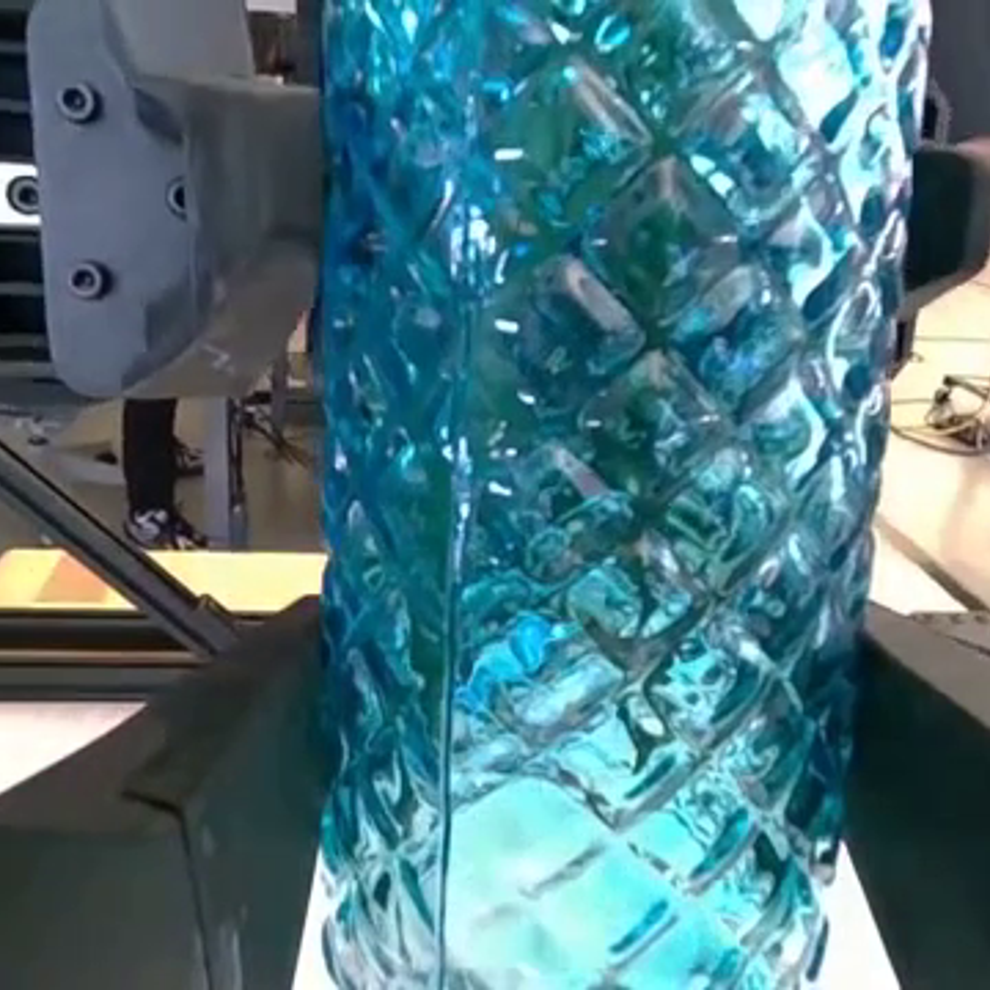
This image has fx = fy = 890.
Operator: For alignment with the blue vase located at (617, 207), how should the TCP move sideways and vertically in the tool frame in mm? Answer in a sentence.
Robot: The move is 1 mm to the right and 52 mm up.
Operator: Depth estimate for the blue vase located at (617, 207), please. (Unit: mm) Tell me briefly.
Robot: 67 mm, roughly.
